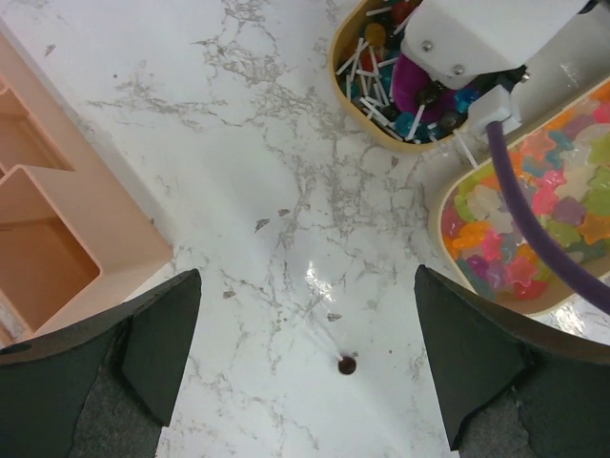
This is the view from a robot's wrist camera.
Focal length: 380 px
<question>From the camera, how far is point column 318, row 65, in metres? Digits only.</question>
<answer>0.283</answer>
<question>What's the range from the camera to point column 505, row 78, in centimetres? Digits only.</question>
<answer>18.1</answer>
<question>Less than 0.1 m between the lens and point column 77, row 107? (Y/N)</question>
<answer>N</answer>
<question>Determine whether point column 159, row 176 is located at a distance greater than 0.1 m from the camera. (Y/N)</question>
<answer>Y</answer>
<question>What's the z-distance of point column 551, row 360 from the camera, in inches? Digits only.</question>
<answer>2.6</answer>
